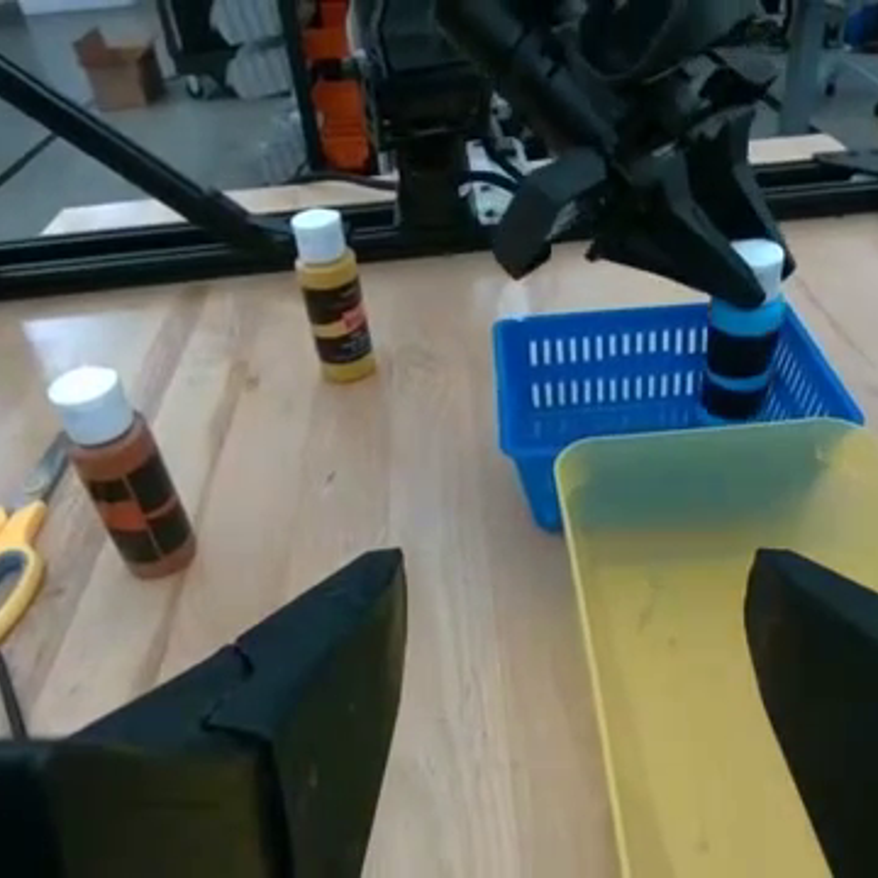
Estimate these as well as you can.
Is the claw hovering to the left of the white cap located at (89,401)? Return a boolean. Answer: False
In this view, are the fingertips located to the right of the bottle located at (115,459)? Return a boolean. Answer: True
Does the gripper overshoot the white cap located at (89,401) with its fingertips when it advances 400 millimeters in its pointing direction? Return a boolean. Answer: True
